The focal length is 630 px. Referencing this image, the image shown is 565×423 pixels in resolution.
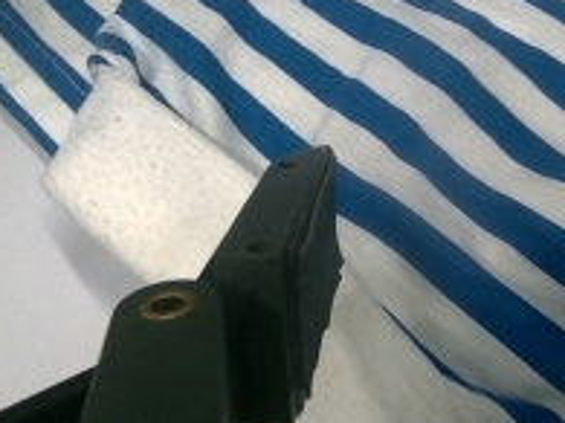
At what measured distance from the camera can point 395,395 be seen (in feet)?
0.338

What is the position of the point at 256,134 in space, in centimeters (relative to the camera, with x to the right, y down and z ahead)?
(-0.5, -1.8, 15.0)

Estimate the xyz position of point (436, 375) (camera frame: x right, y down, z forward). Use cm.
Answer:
(2.5, 2.7, 10.3)

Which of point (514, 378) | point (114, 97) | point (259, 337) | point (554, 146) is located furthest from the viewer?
point (114, 97)

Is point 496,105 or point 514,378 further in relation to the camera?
point 496,105

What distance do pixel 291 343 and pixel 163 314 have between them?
14 millimetres

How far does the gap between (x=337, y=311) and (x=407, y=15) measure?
0.257ft

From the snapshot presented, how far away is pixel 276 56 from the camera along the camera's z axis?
161 mm

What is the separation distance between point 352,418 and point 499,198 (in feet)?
0.164

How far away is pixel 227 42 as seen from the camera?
16.8 centimetres

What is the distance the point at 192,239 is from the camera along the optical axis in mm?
138

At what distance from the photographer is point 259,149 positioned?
0.148m

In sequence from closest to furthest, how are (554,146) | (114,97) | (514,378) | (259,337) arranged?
(259,337) → (514,378) → (554,146) → (114,97)

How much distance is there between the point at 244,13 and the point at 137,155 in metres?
0.051

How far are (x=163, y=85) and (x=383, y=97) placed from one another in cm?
5.9

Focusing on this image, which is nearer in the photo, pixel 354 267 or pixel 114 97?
pixel 354 267

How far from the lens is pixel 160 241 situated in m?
0.140

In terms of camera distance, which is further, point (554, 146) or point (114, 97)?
point (114, 97)

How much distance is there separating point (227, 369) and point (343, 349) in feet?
0.173

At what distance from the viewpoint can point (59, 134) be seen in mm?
190

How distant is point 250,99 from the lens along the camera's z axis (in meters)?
0.156

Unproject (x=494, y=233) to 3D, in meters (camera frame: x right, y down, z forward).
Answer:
(0.040, 0.004, 0.115)

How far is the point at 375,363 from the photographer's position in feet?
0.352
